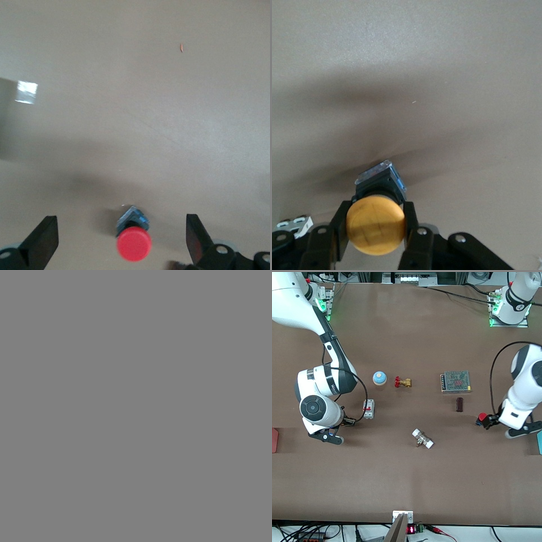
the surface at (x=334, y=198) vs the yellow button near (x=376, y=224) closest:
the yellow button near (x=376, y=224)
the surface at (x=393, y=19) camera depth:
18.0 centimeters
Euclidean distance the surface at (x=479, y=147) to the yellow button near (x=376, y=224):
13.7 centimeters
